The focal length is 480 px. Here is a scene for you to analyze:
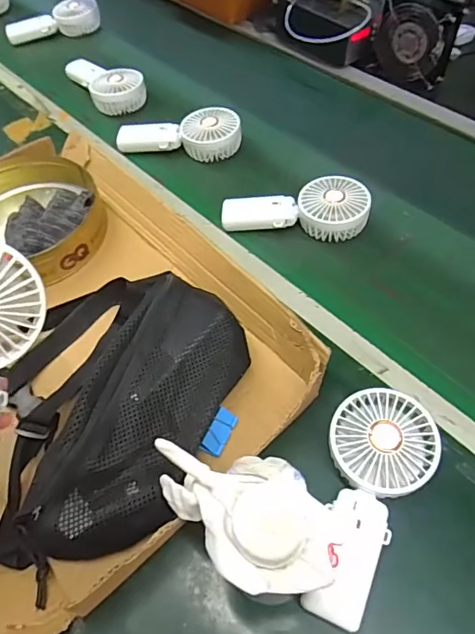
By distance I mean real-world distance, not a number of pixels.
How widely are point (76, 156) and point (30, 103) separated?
0.23m

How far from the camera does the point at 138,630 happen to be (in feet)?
1.20

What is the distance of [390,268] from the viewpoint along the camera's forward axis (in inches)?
22.82

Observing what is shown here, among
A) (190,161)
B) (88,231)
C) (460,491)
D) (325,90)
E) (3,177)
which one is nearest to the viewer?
(460,491)

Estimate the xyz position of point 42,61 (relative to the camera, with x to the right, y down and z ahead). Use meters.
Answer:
(-0.390, -0.510, 0.954)

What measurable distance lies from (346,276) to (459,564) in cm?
32.0

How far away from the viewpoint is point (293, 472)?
1.001 ft

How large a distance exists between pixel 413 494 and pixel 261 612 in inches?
6.13

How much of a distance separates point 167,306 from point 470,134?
55.3 centimetres

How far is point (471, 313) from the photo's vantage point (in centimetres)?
53.9

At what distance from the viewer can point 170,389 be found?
426mm

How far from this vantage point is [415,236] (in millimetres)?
599

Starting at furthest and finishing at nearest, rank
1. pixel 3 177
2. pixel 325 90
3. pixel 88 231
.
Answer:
pixel 325 90, pixel 3 177, pixel 88 231

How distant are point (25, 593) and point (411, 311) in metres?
0.47

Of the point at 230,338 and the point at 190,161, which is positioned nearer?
the point at 230,338

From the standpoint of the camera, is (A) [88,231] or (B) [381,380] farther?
(A) [88,231]

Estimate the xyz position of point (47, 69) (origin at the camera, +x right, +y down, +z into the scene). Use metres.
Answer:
(-0.379, -0.495, 0.953)

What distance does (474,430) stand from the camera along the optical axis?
43.8 cm

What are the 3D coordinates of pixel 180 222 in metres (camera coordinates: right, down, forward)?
(-0.067, -0.111, 0.563)

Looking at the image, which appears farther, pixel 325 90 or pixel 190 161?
pixel 325 90

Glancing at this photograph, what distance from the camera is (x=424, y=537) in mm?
384

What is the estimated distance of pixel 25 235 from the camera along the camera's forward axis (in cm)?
56.6

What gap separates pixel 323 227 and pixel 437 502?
325 millimetres
